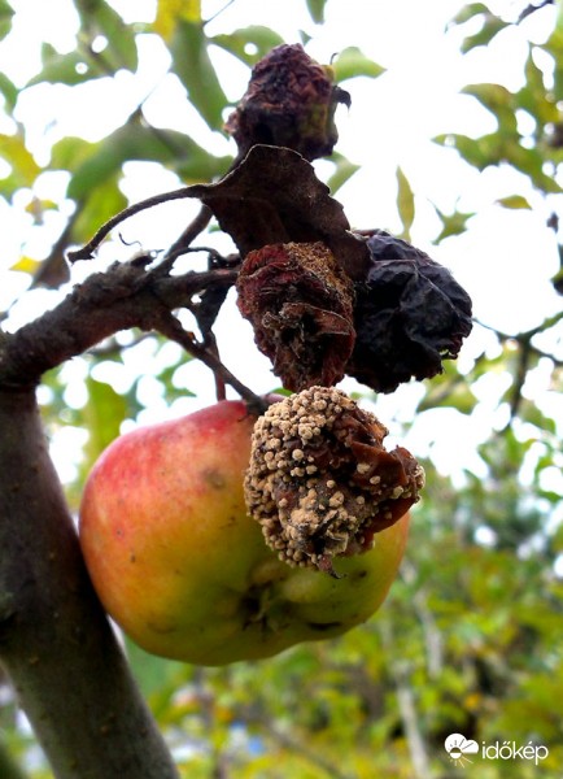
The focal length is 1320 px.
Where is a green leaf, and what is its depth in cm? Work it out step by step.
Pixel: (144, 149)
Edge pixels: (79, 165), (228, 157)
Apparent span = sqrt((228 - 79)**2 + (165 - 157)**2) = 149 px
Real span ~ 5.5 cm
Depth = focal length * real span / apparent span = 1320 * 5.5 / 149 = 48.7 cm
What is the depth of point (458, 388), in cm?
60.9
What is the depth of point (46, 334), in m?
0.400
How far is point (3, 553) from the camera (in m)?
0.407
